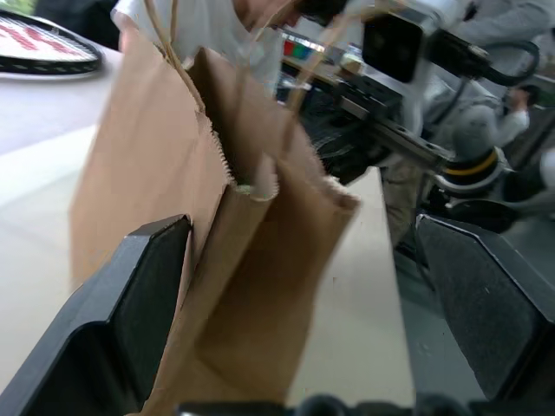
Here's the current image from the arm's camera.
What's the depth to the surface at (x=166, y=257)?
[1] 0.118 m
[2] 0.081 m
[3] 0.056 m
2
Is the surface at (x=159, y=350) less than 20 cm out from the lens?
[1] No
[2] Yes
2
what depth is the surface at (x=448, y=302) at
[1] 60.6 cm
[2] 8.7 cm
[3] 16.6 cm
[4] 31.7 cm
2
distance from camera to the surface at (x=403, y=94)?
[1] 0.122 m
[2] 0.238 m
2
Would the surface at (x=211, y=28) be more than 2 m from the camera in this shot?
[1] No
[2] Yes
1
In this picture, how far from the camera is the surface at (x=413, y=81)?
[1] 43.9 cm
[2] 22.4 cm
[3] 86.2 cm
2
